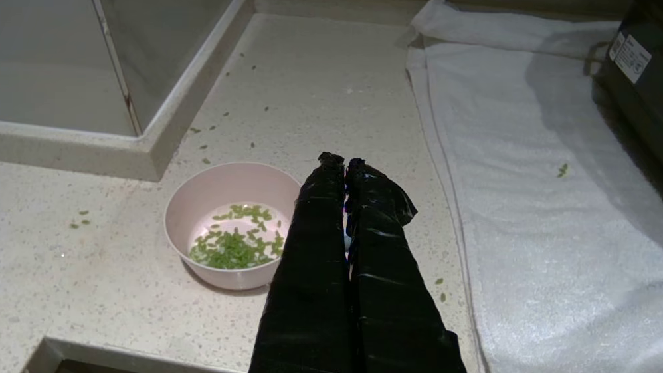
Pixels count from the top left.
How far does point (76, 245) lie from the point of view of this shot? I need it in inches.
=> 14.5 inches.
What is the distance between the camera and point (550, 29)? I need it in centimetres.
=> 64.9 centimetres.
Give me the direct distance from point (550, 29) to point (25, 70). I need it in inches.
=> 25.7 inches.
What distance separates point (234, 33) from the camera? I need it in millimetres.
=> 635 millimetres.
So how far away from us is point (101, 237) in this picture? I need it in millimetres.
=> 379 millimetres.
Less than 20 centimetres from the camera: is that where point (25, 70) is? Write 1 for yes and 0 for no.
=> 0
